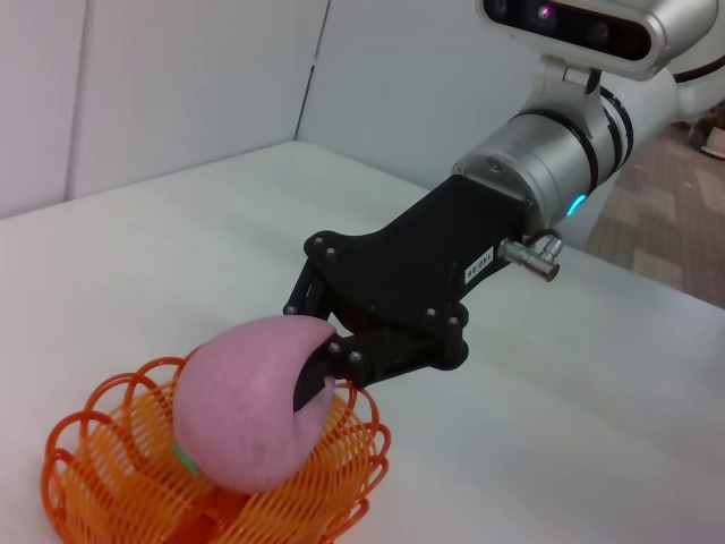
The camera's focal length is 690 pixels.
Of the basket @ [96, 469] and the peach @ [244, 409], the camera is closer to the peach.
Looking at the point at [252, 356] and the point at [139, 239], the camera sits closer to the point at [252, 356].
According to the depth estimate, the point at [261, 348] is 236 mm from the camera.
